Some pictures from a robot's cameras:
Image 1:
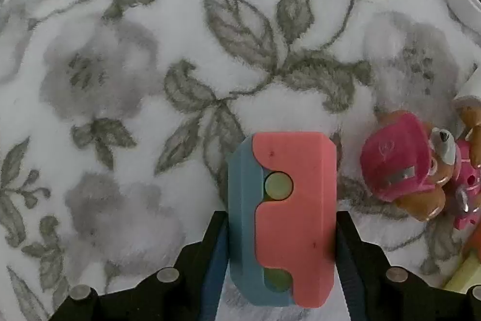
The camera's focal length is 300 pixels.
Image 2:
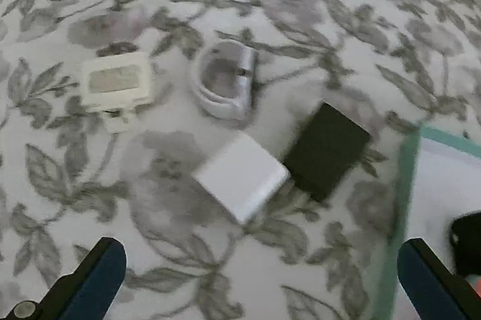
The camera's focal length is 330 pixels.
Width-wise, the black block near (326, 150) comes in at 3.9 centimeters.
